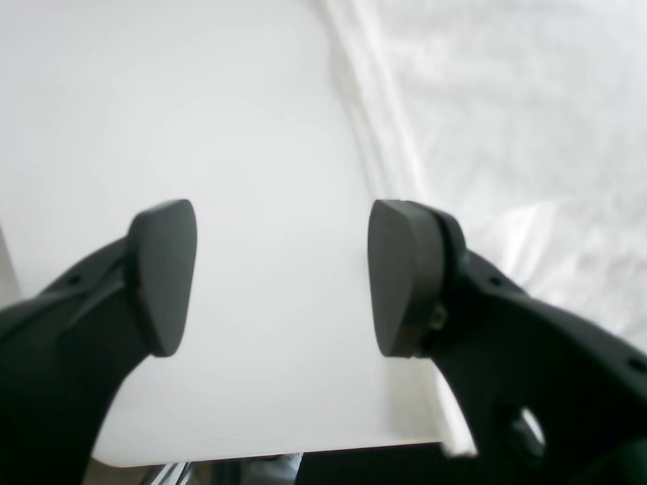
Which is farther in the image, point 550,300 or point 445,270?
point 550,300

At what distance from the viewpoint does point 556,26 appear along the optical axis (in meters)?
0.201

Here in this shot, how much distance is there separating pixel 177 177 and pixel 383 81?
0.151 metres

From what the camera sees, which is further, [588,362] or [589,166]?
[589,166]

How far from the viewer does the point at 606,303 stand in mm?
211

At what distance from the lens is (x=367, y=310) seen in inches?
9.42

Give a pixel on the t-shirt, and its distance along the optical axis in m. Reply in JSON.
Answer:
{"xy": [560, 135], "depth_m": 0.206}

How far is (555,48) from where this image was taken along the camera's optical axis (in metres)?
0.202

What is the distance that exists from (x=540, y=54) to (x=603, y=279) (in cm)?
12.5

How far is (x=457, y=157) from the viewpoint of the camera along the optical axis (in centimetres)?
21.6

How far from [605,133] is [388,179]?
0.365ft

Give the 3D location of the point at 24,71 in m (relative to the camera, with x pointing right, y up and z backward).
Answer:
(-0.235, 0.134, -0.267)

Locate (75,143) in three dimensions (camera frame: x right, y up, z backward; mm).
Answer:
(-192, 76, -267)

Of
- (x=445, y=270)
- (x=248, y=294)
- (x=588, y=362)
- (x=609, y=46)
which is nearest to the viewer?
(x=588, y=362)

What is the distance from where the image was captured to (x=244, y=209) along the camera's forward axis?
0.814ft

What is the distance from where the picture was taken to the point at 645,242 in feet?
0.671

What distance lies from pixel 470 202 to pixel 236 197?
5.79 inches

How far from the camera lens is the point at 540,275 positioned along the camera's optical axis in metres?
0.216
